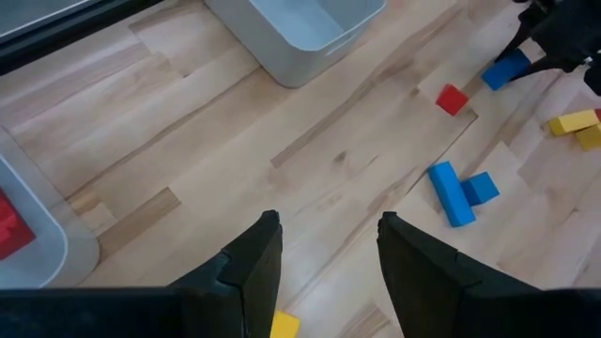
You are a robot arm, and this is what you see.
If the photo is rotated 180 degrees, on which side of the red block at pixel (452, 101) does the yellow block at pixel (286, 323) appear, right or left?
Right.
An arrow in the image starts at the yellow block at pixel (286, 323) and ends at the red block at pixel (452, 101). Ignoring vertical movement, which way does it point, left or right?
Right.
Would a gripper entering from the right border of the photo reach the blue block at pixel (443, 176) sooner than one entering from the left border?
Yes.
